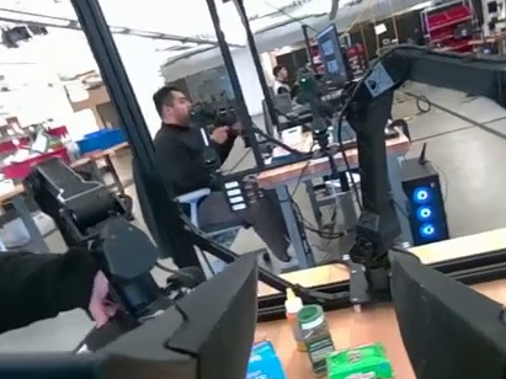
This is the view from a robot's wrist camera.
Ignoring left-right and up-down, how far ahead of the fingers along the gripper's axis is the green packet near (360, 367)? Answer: Close to 27.5 centimetres.
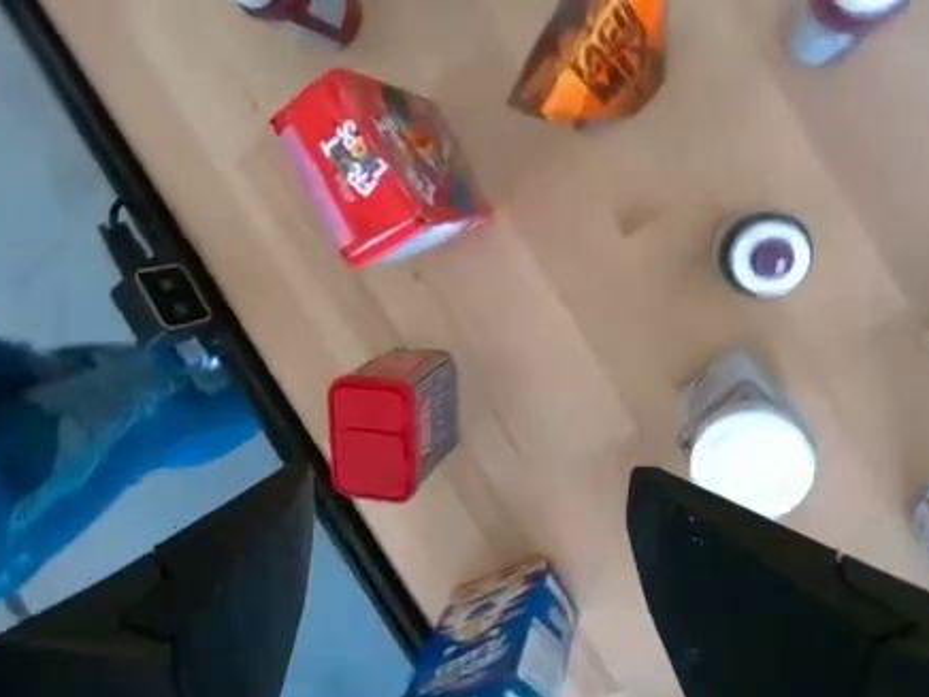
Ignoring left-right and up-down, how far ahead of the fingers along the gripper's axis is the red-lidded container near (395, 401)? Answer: Close to 22.6 centimetres.
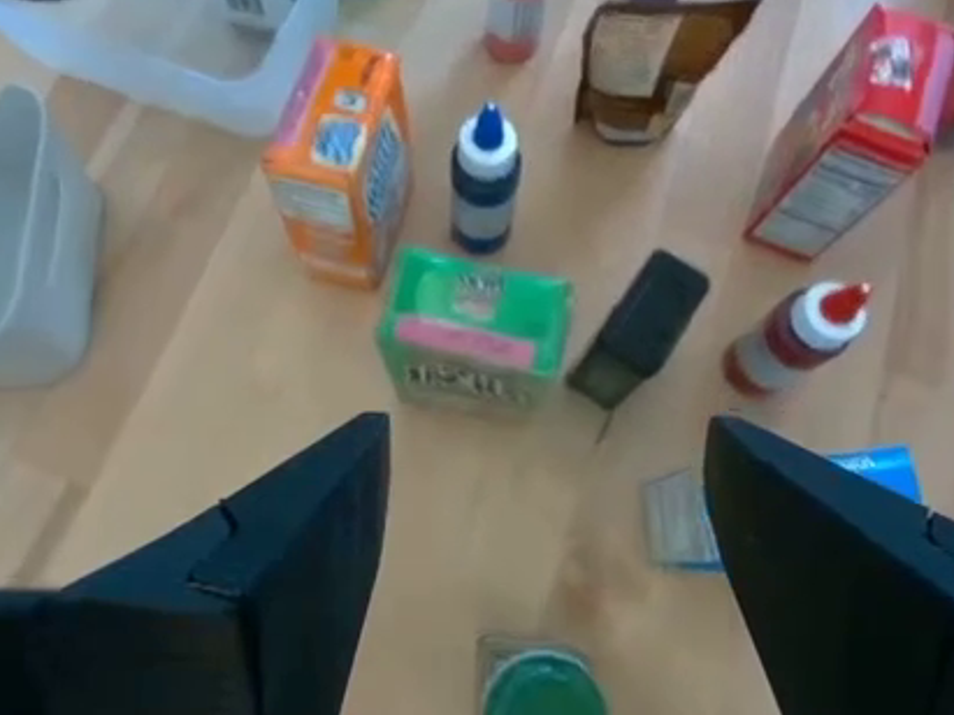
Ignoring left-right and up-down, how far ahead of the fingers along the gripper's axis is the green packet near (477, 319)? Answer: Close to 17.2 centimetres.
